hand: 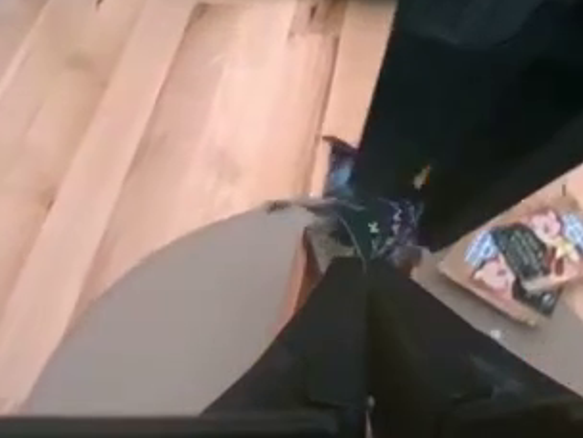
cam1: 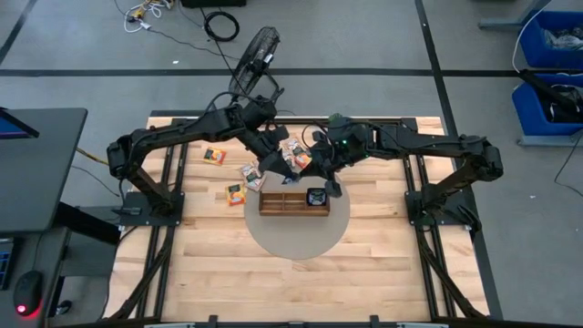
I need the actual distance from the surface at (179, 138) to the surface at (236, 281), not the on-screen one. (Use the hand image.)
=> 13.2 cm
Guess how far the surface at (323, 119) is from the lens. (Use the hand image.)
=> 48.8 cm
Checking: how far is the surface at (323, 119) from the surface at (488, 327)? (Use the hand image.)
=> 20.0 cm
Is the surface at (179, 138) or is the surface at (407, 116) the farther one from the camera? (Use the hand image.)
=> The surface at (179, 138)
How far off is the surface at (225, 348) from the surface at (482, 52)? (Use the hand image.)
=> 31.4 cm
